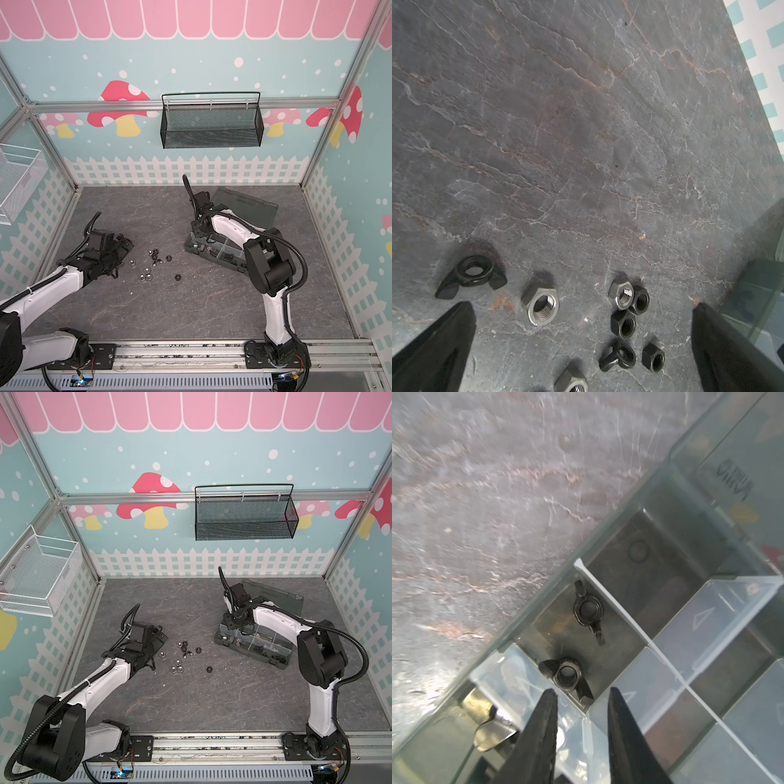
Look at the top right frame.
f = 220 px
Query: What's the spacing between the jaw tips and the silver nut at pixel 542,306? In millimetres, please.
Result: 79
